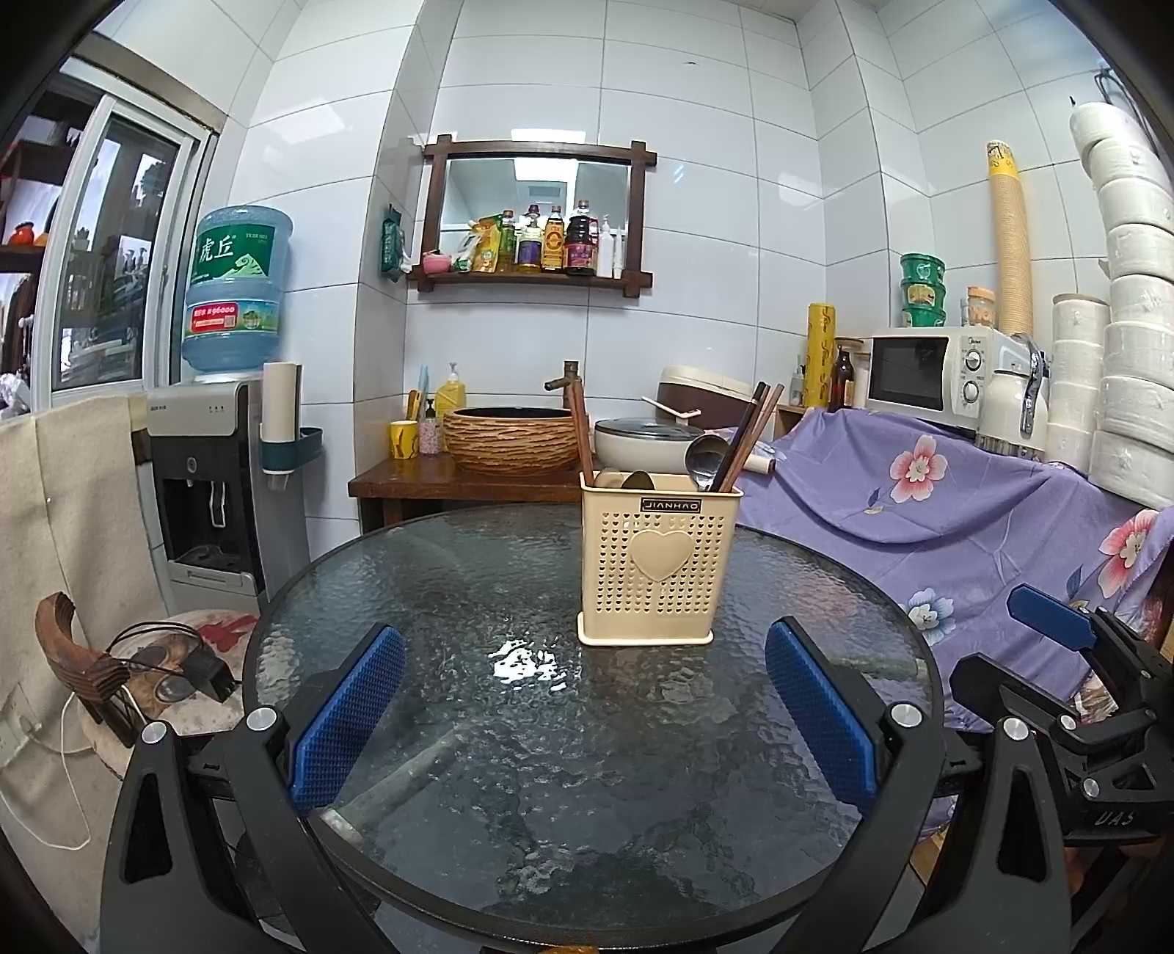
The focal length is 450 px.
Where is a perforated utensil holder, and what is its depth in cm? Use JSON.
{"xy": [656, 569], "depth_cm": 39.5}
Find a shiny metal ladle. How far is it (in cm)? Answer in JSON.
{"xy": [704, 458], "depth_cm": 42.9}
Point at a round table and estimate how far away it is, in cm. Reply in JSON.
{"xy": [513, 734], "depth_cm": 29.7}
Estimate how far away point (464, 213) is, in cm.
125.2
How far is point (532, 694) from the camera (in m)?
0.342
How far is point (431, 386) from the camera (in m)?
1.376
